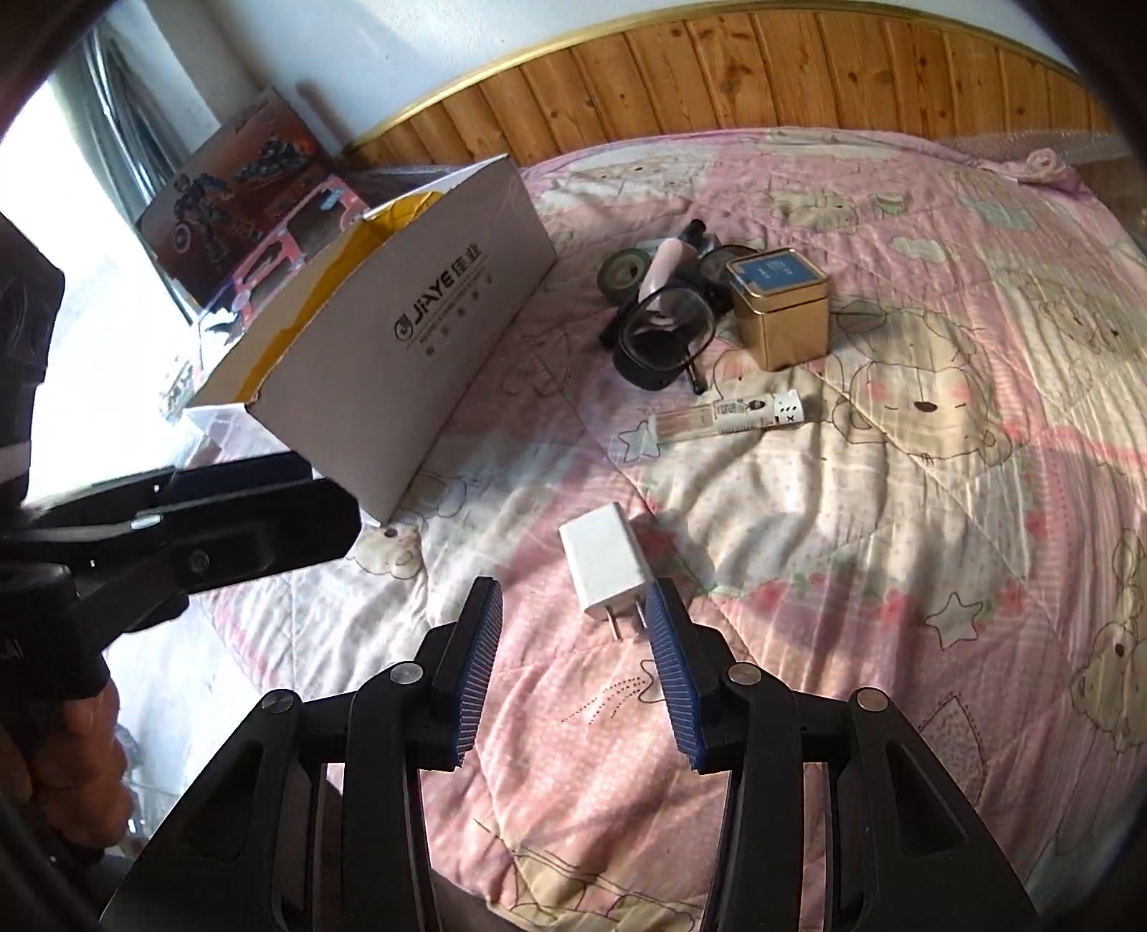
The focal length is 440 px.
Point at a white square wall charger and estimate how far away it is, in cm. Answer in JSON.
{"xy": [606, 569], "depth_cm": 17.9}
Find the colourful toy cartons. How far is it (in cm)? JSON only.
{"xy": [244, 180], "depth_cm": 60.9}
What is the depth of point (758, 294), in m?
0.197
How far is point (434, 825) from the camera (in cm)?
14.7
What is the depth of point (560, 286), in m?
0.366
